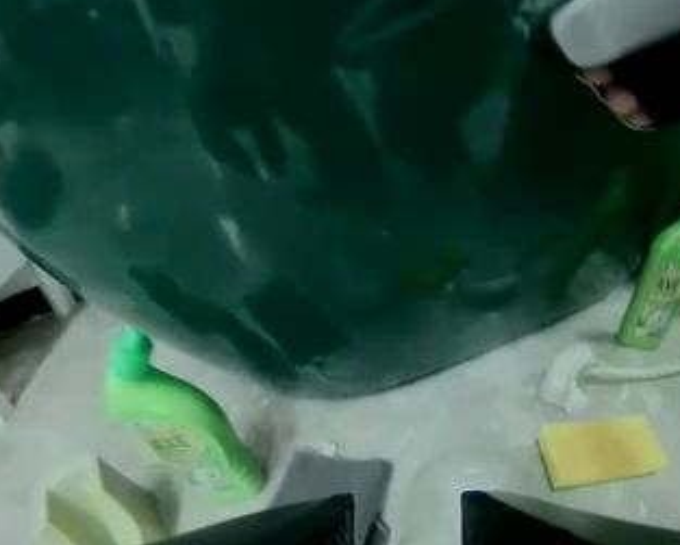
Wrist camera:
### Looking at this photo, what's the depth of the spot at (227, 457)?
approx. 12.0 inches

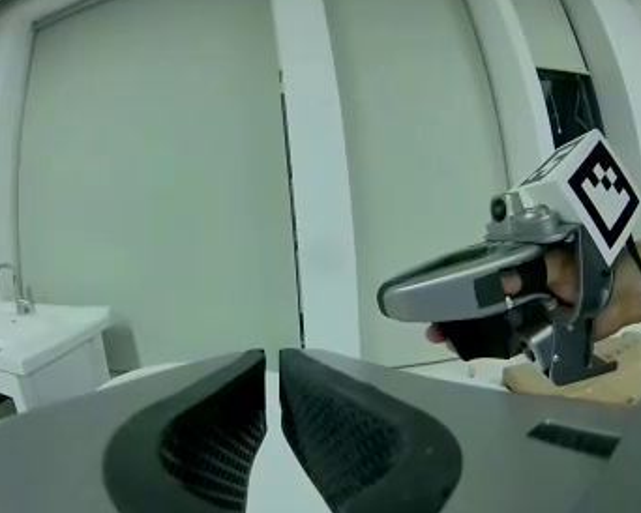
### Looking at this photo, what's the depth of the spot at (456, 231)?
approx. 47.3 inches

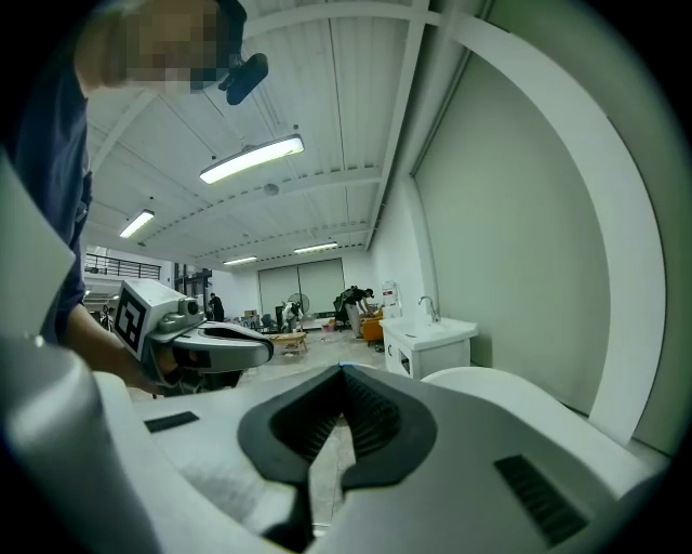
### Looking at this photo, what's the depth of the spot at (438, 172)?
approx. 50.5 inches

